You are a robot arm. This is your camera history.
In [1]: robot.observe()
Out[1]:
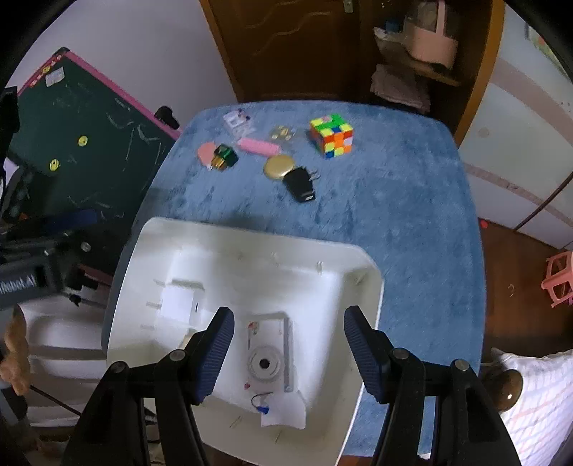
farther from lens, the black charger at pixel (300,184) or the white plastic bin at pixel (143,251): The black charger.
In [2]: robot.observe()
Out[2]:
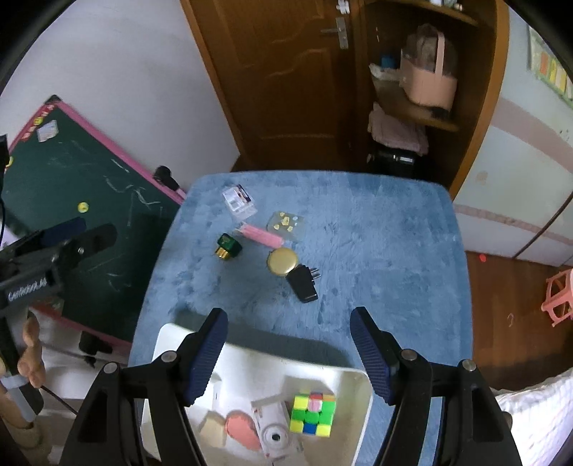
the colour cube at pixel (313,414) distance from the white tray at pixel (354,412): 65 mm.
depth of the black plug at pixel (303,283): 351 mm.
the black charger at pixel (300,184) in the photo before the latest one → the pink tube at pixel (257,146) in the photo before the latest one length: 126 mm.
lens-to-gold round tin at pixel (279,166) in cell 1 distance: 346 mm.
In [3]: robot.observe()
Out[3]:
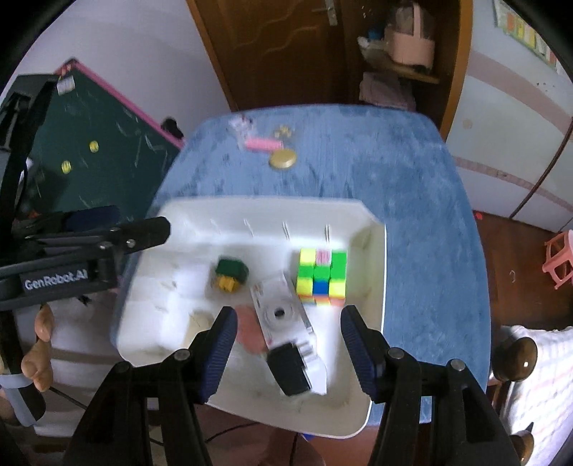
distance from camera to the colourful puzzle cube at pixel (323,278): 237 mm.
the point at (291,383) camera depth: 201 mm.
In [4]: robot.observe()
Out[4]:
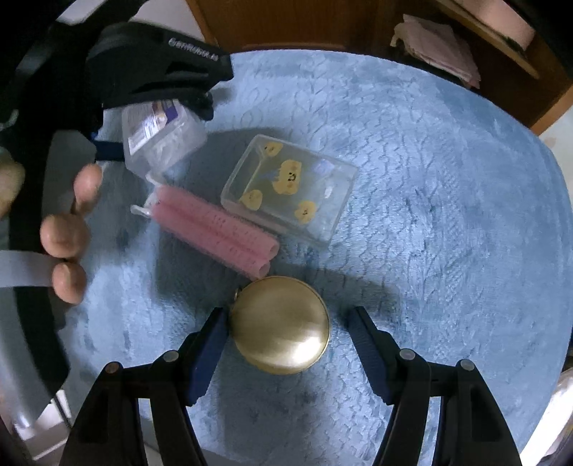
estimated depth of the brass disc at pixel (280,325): 103 mm.
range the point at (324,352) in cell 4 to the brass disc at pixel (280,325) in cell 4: 33 mm.
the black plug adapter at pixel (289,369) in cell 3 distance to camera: 208 mm.
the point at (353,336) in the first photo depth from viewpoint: 94 mm.
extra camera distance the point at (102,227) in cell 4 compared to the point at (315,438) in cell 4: 37 mm.
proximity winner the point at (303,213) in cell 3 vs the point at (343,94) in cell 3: The point at (303,213) in cell 3.
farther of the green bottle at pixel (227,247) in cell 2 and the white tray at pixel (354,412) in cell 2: The green bottle.
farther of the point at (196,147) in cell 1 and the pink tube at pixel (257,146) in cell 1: The point at (196,147) in cell 1.
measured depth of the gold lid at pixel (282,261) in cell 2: 381 mm.
